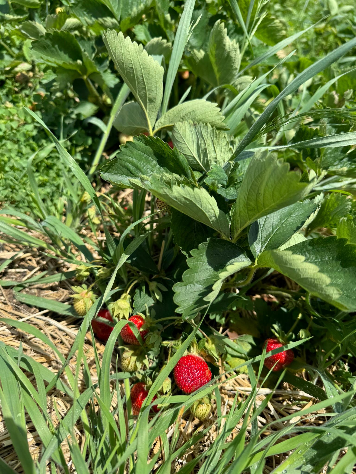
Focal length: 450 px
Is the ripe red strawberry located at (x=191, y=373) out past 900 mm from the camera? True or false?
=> False.
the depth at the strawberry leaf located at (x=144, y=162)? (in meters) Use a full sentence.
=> The strawberry leaf located at (x=144, y=162) is at a depth of 0.355 m.
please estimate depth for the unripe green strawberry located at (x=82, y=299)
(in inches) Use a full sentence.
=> Seen from the camera, the unripe green strawberry located at (x=82, y=299) lies at a depth of 15.5 in.
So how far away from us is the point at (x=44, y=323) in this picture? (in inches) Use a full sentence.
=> The camera sees the point at (x=44, y=323) at a depth of 16.7 in.
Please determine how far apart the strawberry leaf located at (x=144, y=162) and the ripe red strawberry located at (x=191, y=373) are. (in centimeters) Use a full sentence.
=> As the crow flies, the strawberry leaf located at (x=144, y=162) to the ripe red strawberry located at (x=191, y=373) is 16.7 cm.
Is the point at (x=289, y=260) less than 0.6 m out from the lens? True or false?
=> True.
